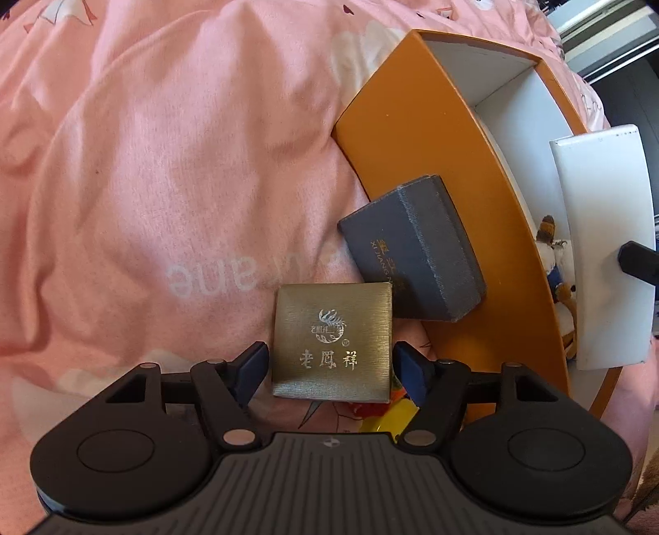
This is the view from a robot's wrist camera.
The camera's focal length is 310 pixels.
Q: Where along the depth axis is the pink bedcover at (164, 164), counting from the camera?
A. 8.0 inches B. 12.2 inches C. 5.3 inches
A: C. 5.3 inches
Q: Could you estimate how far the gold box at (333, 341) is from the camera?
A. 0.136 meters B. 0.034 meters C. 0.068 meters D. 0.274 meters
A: A. 0.136 meters
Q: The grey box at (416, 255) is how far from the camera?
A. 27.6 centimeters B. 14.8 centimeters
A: B. 14.8 centimeters
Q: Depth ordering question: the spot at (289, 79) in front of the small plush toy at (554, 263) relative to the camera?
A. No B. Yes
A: B. Yes
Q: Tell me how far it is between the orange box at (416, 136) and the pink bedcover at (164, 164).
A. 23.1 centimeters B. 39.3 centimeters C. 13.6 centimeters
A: C. 13.6 centimeters
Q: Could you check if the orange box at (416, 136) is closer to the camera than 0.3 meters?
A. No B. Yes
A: B. Yes
